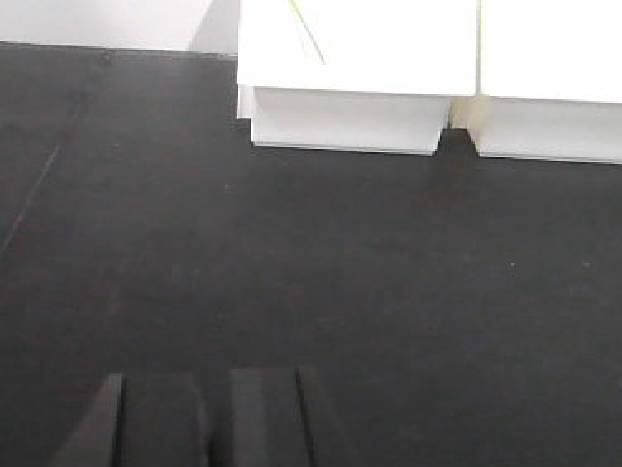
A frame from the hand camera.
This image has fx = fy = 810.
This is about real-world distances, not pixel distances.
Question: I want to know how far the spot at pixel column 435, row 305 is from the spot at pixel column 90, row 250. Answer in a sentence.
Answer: The Euclidean distance from the spot at pixel column 435, row 305 to the spot at pixel column 90, row 250 measures 18.5 cm.

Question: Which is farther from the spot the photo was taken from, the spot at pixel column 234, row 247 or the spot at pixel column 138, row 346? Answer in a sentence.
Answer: As for the spot at pixel column 234, row 247 and the spot at pixel column 138, row 346, the farther away is the spot at pixel column 234, row 247.

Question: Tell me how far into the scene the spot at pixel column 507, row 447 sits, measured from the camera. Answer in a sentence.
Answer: The depth of the spot at pixel column 507, row 447 is 34.4 cm.

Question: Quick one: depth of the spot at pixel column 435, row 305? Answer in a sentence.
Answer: The spot at pixel column 435, row 305 is at a depth of 42.5 cm.

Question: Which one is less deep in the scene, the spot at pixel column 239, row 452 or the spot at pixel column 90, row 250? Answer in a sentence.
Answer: Depth-wise, of the spot at pixel column 239, row 452 and the spot at pixel column 90, row 250, the nearer is the spot at pixel column 239, row 452.

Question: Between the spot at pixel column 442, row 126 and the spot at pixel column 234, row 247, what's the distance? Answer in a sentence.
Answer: The real-world distance between the spot at pixel column 442, row 126 and the spot at pixel column 234, row 247 is approximately 19.2 cm.

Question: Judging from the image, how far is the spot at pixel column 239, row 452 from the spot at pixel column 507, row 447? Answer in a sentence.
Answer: The vector from the spot at pixel column 239, row 452 to the spot at pixel column 507, row 447 has a length of 27.1 cm.

